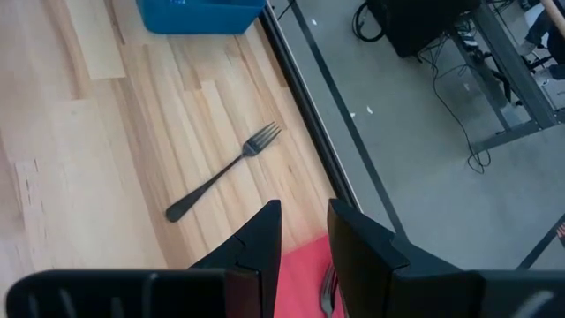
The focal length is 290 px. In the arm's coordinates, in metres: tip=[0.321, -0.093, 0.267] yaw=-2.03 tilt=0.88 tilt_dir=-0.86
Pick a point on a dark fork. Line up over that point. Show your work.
Dark fork: at (225, 171)
Going straight down, the gripper lands at: (186, 264)
Gap right in the image ≈ 0.035 m
Gap up in the image ≈ 0.123 m
Image right, in the arm's axes = (cos(yaw), sin(yaw)) = (cos(-2.03), sin(-2.03)) = (-0.443, -0.896)
Image up, in the arm's axes = (-sin(yaw), cos(yaw)) = (0.896, -0.443)
Move = gap right * image right + gap up * image up = 0.035 * (-0.443, -0.896) + 0.123 * (0.896, -0.443) = (0.095, -0.086) m
New position = tip + move = (0.321, -0.093) + (0.095, -0.086) = (0.416, -0.179) m
Distance to move = sqrt(0.095^2 + (-0.086)^2) = 0.128 m
Lined up before the move (within 0.02 m)? 0.128 >= 0.02, so no
